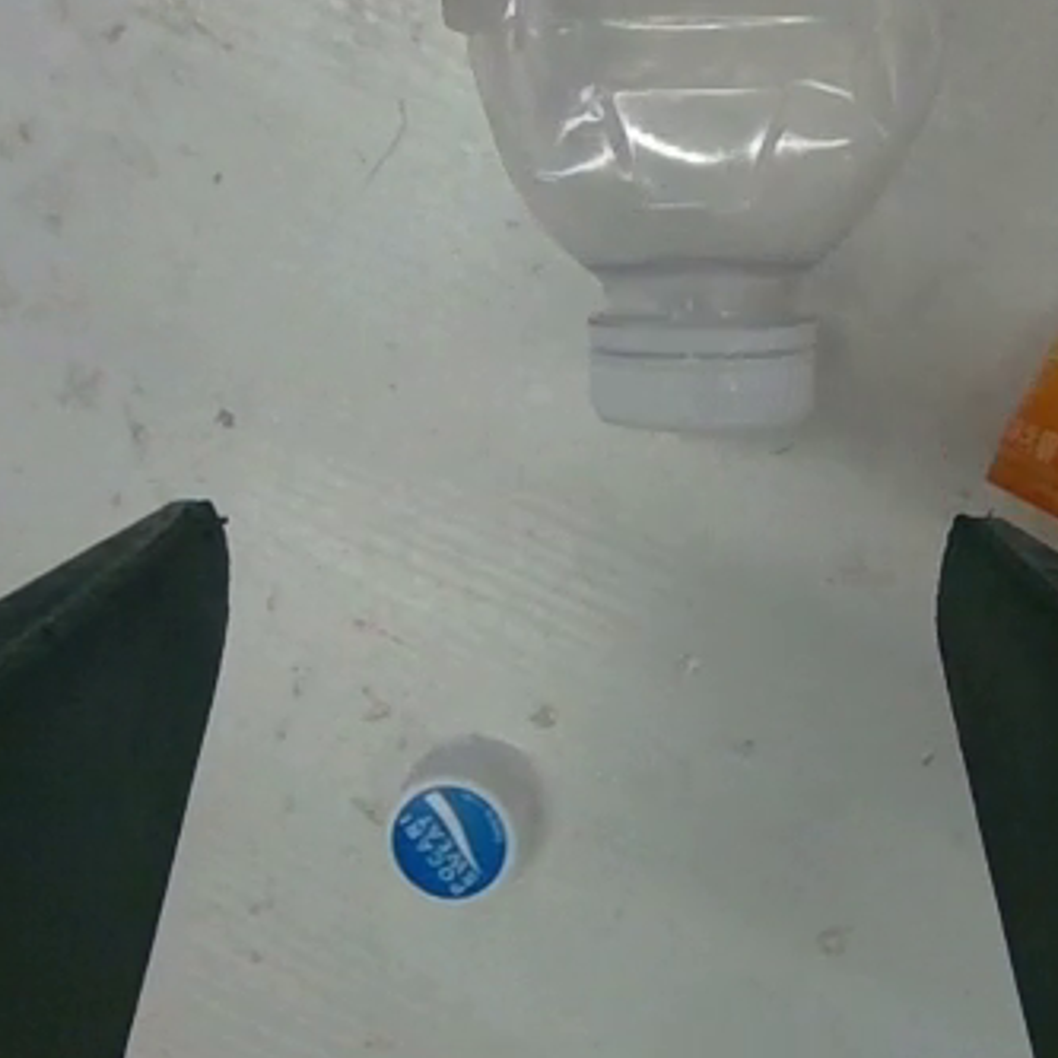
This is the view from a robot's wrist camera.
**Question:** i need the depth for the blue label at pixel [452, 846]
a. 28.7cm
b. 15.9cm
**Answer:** a

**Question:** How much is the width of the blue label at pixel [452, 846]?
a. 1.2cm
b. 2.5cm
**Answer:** b

